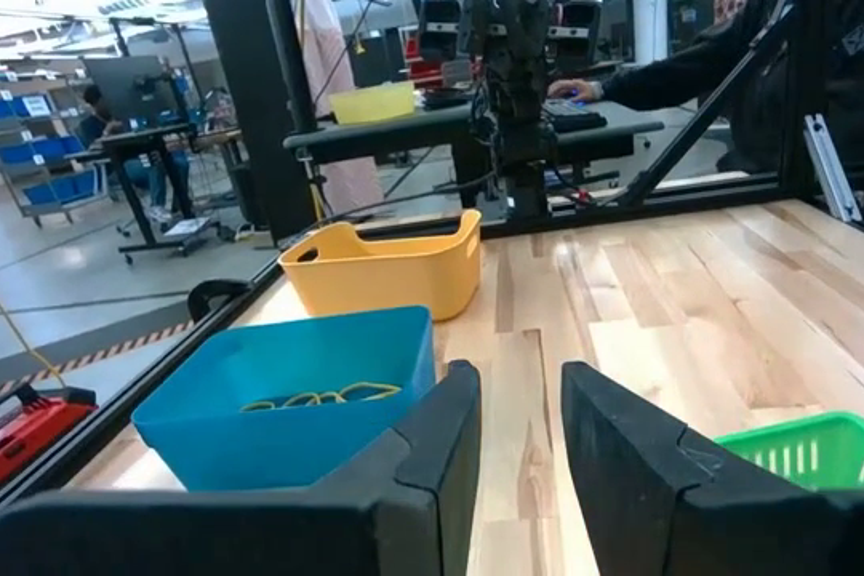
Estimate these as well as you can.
Query: how far ahead of the gripper tips is the blue basket at pixel (231,448) along its axis
Result: About 0.173 metres.
Query: how much distance between gripper fingers and the green basket at pixel (828,450)
Result: About 0.214 metres.
Query: Need to align with the blue basket at pixel (231,448): what's my horizontal and vertical correction?
Result: Left 0.164 metres, down 0.147 metres.
